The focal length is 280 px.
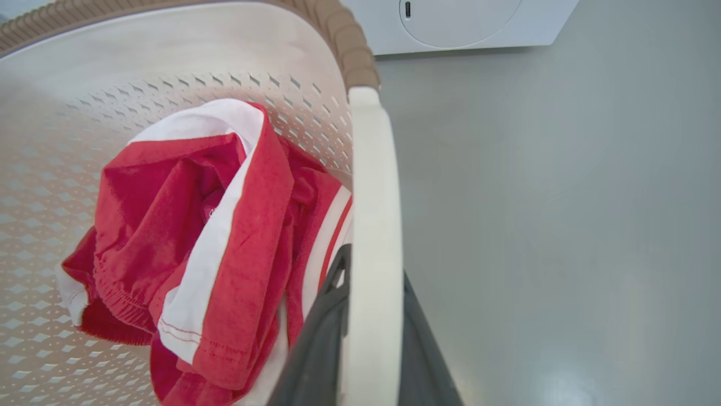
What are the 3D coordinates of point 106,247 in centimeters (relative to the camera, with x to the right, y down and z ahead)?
(-15.7, 2.8, 16.7)

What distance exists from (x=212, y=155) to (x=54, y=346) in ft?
0.614

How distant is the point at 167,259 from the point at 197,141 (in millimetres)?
75

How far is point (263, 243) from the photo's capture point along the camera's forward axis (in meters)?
0.141

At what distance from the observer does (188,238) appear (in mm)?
174

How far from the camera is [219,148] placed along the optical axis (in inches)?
6.61

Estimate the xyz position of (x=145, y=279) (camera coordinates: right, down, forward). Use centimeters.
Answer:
(-13.3, 4.8, 16.9)

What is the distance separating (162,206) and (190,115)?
0.057 m

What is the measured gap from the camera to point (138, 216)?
0.169 meters

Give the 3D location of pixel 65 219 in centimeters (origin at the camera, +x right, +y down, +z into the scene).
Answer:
(-24.2, 1.4, 21.8)

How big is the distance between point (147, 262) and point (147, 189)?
45 mm

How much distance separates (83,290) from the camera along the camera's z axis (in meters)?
0.193

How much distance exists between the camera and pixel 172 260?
0.558 feet

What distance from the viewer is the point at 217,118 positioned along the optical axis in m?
0.165

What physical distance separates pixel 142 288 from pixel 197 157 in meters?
0.088

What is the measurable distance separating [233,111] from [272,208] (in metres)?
0.066

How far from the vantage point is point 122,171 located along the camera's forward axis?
16.7cm

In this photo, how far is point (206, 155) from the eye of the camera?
17.1 centimetres
